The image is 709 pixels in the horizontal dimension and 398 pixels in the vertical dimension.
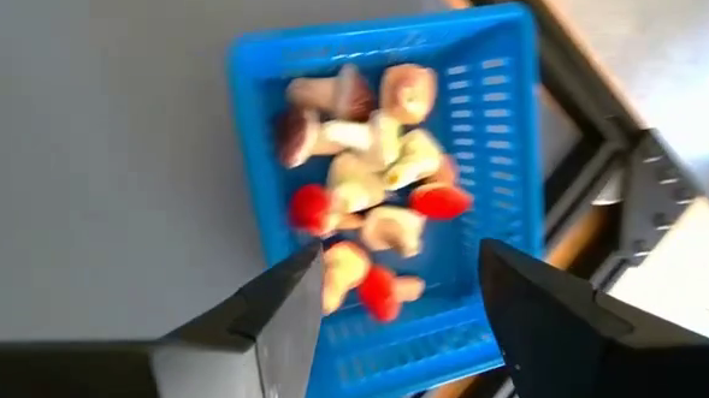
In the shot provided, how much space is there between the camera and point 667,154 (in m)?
0.23

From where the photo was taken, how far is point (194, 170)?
0.19m

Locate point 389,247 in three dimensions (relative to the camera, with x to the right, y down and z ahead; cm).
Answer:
(1.8, 2.4, 19.7)

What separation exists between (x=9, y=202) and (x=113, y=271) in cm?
5.2

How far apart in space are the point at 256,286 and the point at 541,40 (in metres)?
0.20

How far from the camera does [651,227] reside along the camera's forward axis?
0.24m

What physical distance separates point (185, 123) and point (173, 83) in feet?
0.06

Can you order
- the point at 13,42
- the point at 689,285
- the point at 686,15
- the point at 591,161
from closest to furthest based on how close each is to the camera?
the point at 13,42, the point at 591,161, the point at 686,15, the point at 689,285

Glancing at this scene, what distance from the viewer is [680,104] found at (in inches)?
9.80

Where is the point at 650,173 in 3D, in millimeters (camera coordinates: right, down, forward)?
(175, -15, 228)

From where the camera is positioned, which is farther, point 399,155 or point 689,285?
point 689,285

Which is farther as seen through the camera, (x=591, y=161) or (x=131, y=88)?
(x=591, y=161)

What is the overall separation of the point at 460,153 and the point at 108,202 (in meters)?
0.17

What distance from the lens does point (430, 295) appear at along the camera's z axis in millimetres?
220

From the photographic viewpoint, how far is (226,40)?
18.2 cm

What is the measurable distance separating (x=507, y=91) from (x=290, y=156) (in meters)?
0.10

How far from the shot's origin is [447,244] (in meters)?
0.22

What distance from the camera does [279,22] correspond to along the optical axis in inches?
7.30

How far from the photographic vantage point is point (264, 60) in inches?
5.70

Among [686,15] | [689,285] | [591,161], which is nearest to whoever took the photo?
[591,161]

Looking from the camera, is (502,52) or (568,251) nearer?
(502,52)

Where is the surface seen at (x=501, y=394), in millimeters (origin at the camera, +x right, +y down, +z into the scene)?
(91, 122, 241)

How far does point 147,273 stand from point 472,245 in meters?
0.17
